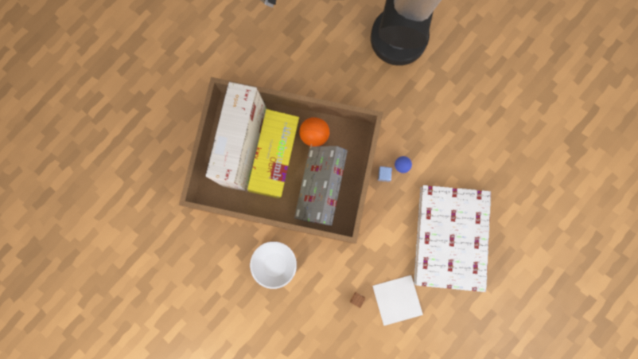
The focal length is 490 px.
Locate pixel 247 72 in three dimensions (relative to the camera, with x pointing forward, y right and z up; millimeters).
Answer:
(1195, -174, 260)

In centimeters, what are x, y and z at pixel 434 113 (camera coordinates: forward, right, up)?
(117.7, 27.8, 15.8)

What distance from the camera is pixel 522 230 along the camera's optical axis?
3.731 ft

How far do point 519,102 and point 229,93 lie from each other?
687 millimetres

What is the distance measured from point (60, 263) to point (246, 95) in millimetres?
596

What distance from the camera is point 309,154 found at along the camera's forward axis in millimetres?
1136

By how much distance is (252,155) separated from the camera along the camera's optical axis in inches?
44.12

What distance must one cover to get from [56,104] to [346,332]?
0.88 meters

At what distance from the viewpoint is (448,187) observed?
1152mm

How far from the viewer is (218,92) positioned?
116.3 cm

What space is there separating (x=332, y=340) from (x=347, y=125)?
1.639 feet

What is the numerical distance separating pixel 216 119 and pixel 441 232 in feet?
1.94

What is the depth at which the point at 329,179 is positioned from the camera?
1.06m

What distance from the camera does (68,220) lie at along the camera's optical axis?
114.8 cm

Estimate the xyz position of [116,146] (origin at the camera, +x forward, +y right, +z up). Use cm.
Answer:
(117.2, -48.7, 7.8)

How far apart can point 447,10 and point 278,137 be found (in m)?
0.53

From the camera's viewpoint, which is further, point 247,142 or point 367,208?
point 367,208

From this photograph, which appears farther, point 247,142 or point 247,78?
point 247,78

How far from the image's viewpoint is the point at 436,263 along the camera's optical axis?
1.10m

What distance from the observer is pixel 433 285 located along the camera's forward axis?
42.94 inches
